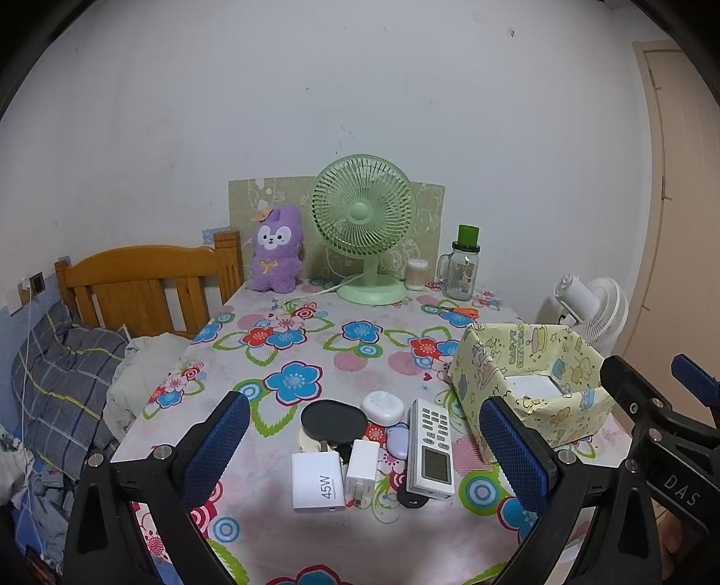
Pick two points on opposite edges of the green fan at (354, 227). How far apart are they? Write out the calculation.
True span ~ 19.0 cm
Opposite edges: (313, 223), (406, 234)
Span in pixels = sqrt((406 - 313)**2 + (234 - 223)**2) = 94 px
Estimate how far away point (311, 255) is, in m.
0.74
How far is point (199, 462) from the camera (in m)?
0.07
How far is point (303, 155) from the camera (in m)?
0.62
